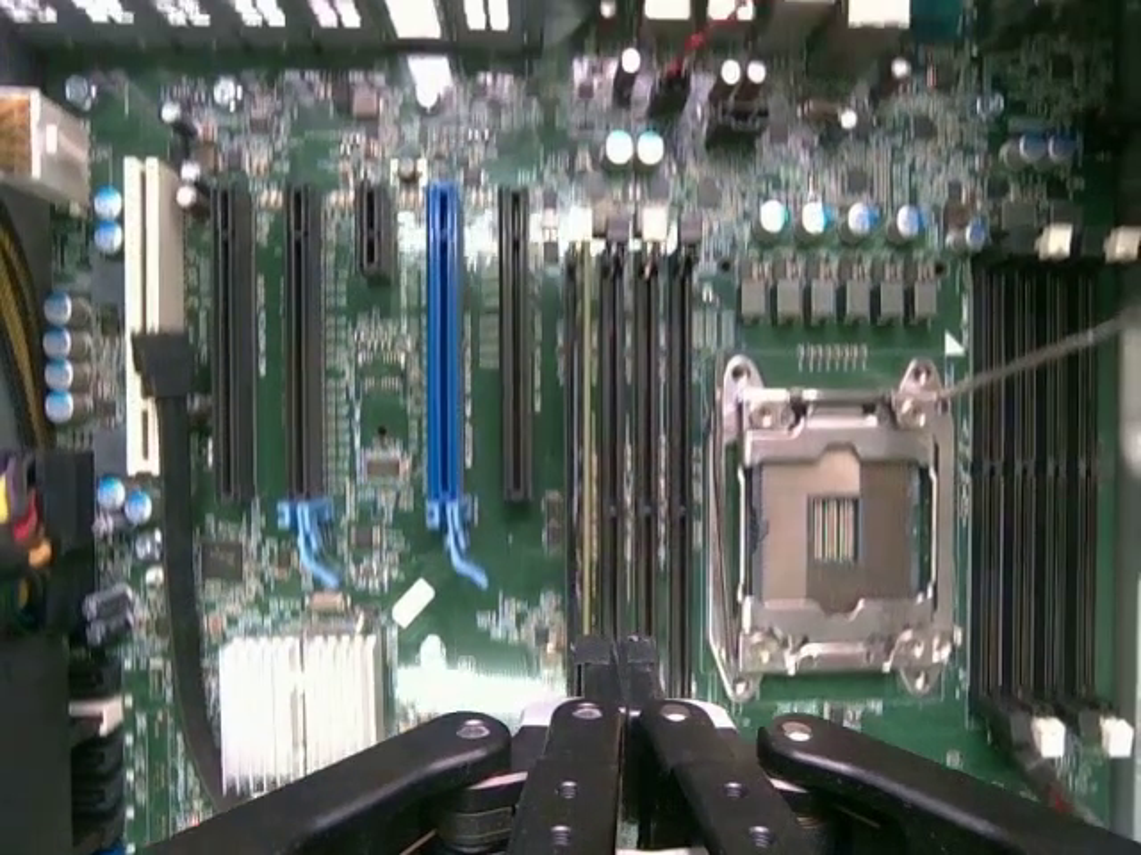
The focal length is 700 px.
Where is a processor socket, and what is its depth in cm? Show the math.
Location: (837, 537)
Edges: (826, 390), (835, 671)
Size in the image = √((835 - 826)² + (671 - 390)²) = 281 px
Real size ≈ 8.4 cm
Distance from the camera = focal length · real size / size in the image = 700 · 8.4 / 281 = 20.9 cm
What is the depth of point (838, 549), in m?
0.209
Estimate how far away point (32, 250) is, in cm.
19.4
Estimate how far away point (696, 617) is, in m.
0.209
